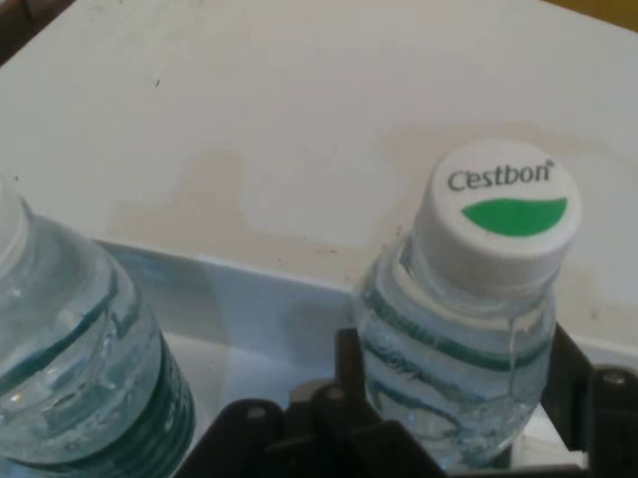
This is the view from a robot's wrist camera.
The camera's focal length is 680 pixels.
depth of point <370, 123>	0.410 m
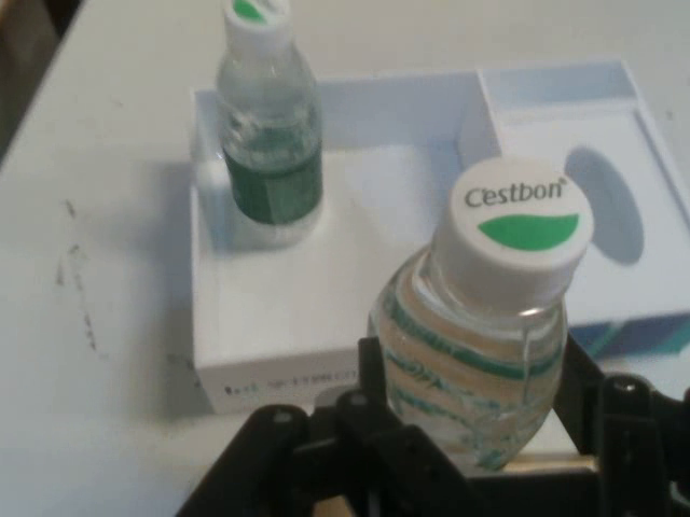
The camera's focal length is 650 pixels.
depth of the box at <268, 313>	0.434 m
